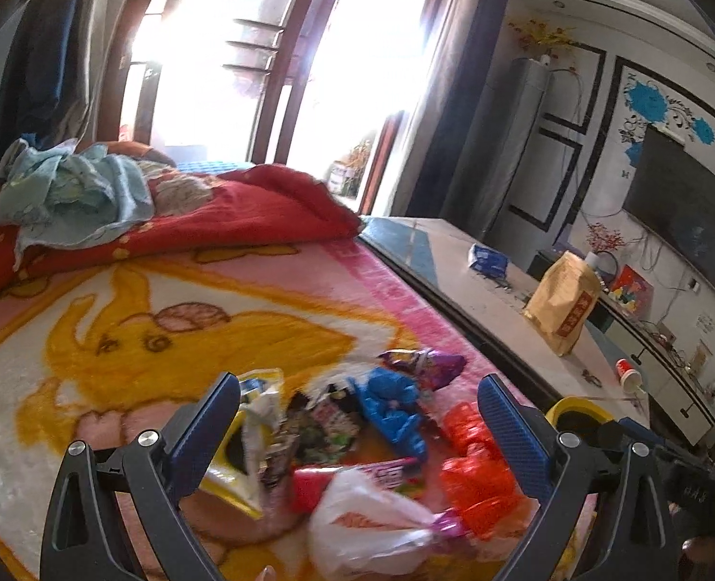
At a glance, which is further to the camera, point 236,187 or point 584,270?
point 584,270

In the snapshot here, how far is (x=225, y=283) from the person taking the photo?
337 mm

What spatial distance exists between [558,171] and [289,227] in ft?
7.64

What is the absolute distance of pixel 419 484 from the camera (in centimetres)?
17.1

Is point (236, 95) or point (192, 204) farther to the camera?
point (236, 95)

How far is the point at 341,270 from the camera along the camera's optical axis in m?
0.45

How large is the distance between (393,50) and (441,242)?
1.81m

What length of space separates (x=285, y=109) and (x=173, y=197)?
125.8 centimetres

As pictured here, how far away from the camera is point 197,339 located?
25.2 centimetres

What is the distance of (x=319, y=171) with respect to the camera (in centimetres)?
285.9

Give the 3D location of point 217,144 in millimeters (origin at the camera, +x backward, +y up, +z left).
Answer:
(-1279, 760, 729)

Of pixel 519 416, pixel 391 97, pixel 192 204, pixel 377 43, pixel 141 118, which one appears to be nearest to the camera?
pixel 519 416

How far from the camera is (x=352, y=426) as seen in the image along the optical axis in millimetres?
217

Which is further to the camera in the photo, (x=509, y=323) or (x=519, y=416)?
(x=509, y=323)

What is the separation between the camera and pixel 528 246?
213.7cm

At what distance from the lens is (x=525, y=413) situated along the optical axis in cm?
7.7

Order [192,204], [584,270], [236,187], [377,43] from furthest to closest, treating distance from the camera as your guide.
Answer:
[377,43], [584,270], [236,187], [192,204]

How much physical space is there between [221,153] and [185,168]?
1.329ft

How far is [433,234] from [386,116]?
109.0 cm

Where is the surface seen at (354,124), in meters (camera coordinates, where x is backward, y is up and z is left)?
(-2.344, 1.474, 0.030)

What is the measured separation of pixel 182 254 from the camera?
0.36 metres

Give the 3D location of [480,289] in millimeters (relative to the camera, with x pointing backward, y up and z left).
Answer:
(-889, 4, -392)

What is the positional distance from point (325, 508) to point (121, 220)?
0.41m
